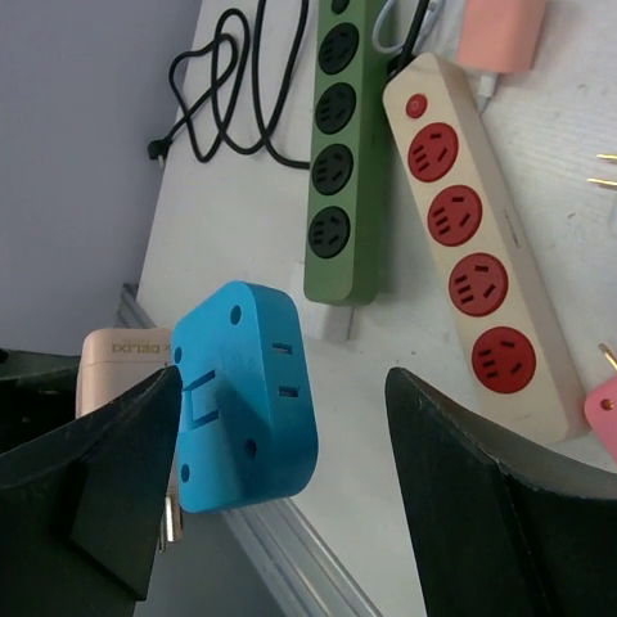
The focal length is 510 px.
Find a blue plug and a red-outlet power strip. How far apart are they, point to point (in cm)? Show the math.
Blue plug: pixel (247, 433), depth ≈ 13.8 cm
Red-outlet power strip: pixel (530, 391), depth ≈ 26.3 cm
Offset in the image plane ≈ 13.8 cm
Depth offset = 26.3 - 13.8 = 12.5 cm
Straight-line distance = √(offset in the image plane² + depth offset²) = √(13.8² + 12.5²) = 18.6 cm
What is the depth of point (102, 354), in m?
0.178
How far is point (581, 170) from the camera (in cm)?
27.2
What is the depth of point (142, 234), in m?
0.764
